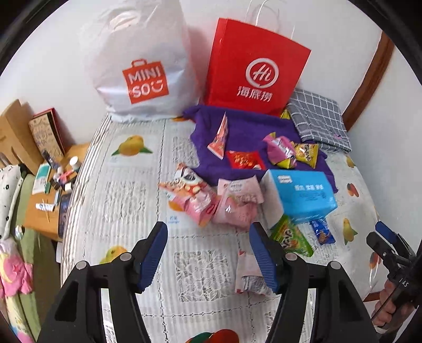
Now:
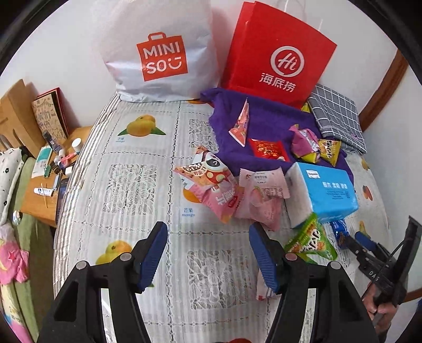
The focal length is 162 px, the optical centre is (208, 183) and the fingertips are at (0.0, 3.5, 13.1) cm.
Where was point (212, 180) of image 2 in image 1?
[190, 192]
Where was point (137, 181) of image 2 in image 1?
[129, 195]
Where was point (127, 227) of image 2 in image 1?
[123, 234]
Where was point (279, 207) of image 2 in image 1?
[255, 211]
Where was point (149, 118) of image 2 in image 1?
[137, 139]
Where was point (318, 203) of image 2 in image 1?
[290, 205]
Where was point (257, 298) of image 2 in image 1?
[235, 291]
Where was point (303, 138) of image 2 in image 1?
[276, 147]
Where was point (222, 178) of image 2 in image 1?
[198, 190]
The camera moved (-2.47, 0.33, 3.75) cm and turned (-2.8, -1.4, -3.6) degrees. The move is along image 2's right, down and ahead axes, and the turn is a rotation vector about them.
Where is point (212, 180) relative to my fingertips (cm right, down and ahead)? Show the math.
In image 1: (190, 192)
Lens distortion: small
Without the rotation = (190, 192) rotated by (2.8, 1.4, 3.6) degrees = (194, 183)
Shift in x = 194 - 212 = -18 px
Pixels from centre = 194 - 208 = -14 px
Depth = (focal length * move right - pixels from centre * move ahead) / shift = (162 * (-2.47) - (-14) * 3.75) / (-18) = (-400.14 - (-52.5)) / (-18) = -347.64 / (-18) = 19.3 cm
Right of the camera = (x - centre x) * depth / focal length = (212 - 208) * 19.3 / 162 = 0.5 cm
Down from the camera = (y - centre y) * depth / focal length = (180 - 183) * 19.3 / 162 = -0.4 cm
From the fingertips = (right, down, depth) - fingertips = (0.5, -0.4, 19.3) - (0.0, 3.5, 13.1) = (0.5, -3.9, 6.2) cm
Between the fingers? no
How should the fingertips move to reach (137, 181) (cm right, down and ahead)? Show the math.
In image 1: (129, 195)
Lens distortion: small
Without the rotation = (129, 195) rotated by (2.8, 1.4, 3.6) degrees = (134, 182)
Shift in x = 134 - 137 = -3 px, too small to triangulate
Depth by eye ≈ 21.9 cm
Right of the camera ≈ -10.4 cm
Down from the camera ≈ -0.3 cm
From the fingertips = (right, down, depth) - fingertips = (-10.4, -0.3, 21.9) - (0.0, 3.5, 13.1) = (-10.4, -3.8, 8.8) cm
Between the fingers? no
